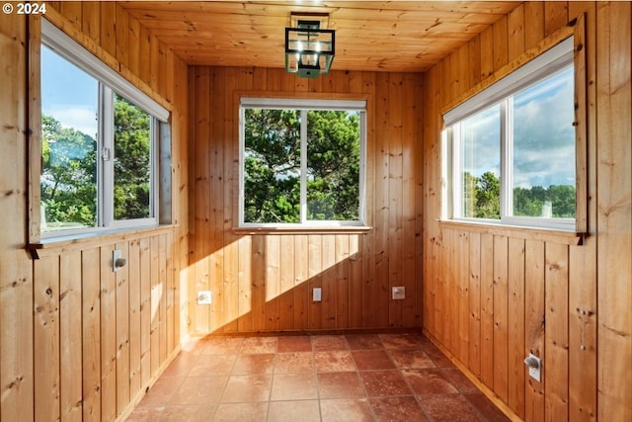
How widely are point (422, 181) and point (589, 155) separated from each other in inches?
66.3

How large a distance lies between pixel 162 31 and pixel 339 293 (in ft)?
8.41

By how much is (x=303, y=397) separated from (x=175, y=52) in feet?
9.16

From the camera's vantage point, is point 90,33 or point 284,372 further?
point 284,372

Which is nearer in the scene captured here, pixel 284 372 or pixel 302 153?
pixel 284 372

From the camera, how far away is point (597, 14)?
135 centimetres

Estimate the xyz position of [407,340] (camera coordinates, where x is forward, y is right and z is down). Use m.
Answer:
(2.89, 0.83, 1.18)

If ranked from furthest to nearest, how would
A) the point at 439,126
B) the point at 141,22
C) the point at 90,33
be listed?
the point at 439,126, the point at 141,22, the point at 90,33

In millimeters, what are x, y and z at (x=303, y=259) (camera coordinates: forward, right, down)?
(2988, -117, 457)

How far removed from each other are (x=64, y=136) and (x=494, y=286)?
252 centimetres

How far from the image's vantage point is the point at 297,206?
10.00 ft

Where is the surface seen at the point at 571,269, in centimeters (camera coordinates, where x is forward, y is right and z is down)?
(146, 118, 27)

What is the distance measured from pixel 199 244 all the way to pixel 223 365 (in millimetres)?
1058

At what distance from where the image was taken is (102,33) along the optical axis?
1.69 m

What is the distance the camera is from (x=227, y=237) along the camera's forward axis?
115 inches

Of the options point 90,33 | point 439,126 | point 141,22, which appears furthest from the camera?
point 439,126

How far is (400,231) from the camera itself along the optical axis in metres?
3.06

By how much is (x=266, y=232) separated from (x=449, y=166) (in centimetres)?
172

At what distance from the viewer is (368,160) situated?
3023 mm

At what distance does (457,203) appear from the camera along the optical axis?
2.65 metres

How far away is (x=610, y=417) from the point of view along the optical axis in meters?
1.27

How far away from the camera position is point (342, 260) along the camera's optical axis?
3.02 meters
